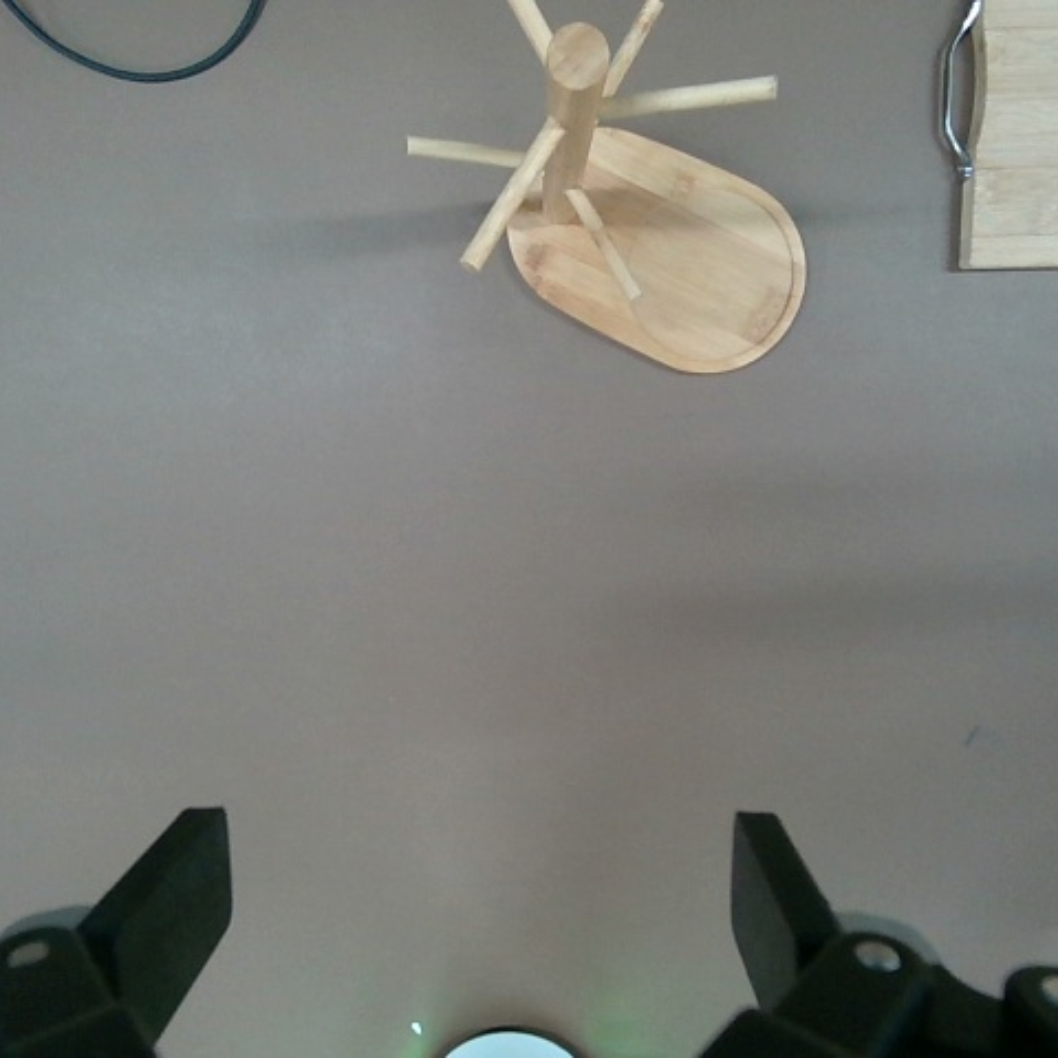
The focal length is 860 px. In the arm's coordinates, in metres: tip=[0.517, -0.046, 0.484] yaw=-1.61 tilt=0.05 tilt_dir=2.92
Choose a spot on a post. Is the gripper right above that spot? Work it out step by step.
Post: pixel (578, 56)
Where the gripper would land: (526, 533)
Gap right in the picture ≈ 0.030 m
Gap up in the picture ≈ 0.221 m
Picture right, in the arm's axes = (cos(yaw), sin(yaw)) = (cos(-1.61), sin(-1.61)) = (-0.039, -0.999)
Picture up, in the arm's axes = (-sin(yaw), cos(yaw)) = (0.999, -0.039)
Move = gap right * picture right + gap up * picture up = 0.030 * (-0.039, -0.999) + 0.221 * (0.999, -0.039) = (0.220, -0.039) m
New position = tip + move = (0.517, -0.046) + (0.220, -0.039) = (0.737, -0.085) m
Length of the move = sqrt(0.220^2 + (-0.039)^2) = 0.223 m
Lined up (within 0.02 m)? 0.223 >= 0.02, so no
